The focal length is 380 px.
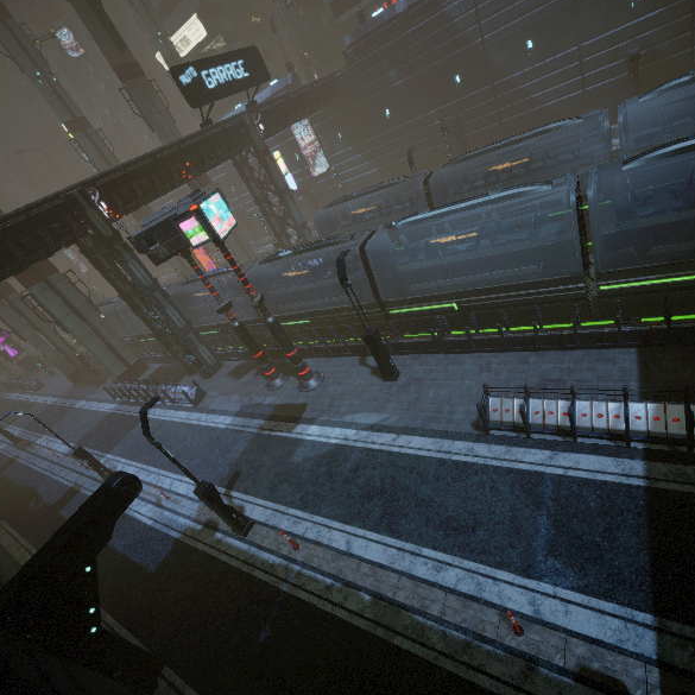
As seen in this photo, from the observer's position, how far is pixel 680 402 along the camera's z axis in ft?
30.8

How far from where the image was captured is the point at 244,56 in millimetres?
23667

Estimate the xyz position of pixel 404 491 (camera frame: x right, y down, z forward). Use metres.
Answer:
(1.77, 4.41, 11.72)

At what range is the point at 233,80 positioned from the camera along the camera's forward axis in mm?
22940

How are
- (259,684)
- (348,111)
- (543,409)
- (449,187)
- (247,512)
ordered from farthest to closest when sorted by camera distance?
1. (348,111)
2. (449,187)
3. (247,512)
4. (543,409)
5. (259,684)

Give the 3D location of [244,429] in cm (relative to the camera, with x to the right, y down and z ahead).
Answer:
(-489, 387, 1814)

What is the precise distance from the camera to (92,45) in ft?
201

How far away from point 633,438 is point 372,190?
18380mm

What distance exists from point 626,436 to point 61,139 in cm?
10141

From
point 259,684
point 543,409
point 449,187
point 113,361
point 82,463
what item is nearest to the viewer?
point 259,684

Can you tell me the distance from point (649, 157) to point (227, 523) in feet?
56.6

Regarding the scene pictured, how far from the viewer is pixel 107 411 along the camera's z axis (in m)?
27.4

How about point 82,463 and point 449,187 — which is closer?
point 82,463

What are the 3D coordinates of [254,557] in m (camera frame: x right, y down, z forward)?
(-2.95, 6.71, 12.24)

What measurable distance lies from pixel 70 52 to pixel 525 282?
8225cm

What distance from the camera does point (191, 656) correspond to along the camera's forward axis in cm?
1064

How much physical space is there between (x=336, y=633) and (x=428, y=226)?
20.7 metres

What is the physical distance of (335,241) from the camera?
1787 centimetres

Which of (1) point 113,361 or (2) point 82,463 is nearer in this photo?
(2) point 82,463

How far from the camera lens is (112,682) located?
1037cm

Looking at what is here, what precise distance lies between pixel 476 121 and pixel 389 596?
116ft

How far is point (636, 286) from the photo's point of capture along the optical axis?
12262 mm

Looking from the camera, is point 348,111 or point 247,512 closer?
point 247,512
